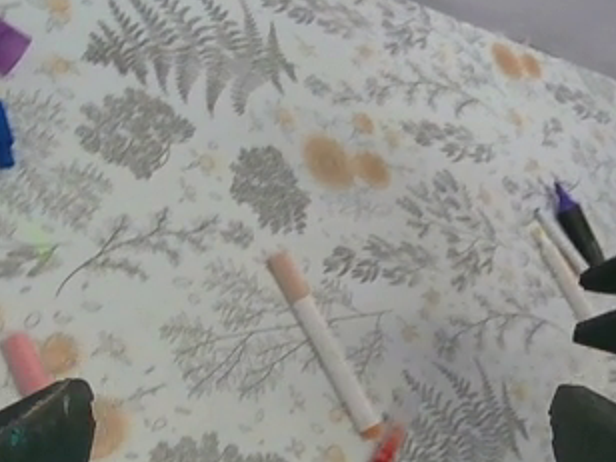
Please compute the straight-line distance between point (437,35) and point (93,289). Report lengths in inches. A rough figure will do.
16 in
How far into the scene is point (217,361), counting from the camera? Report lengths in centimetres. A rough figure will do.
42 cm
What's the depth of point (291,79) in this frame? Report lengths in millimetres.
553 mm
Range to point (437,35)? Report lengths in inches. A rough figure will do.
27 in
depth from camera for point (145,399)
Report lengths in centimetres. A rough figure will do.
39 cm
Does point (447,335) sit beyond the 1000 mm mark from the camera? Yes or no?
no
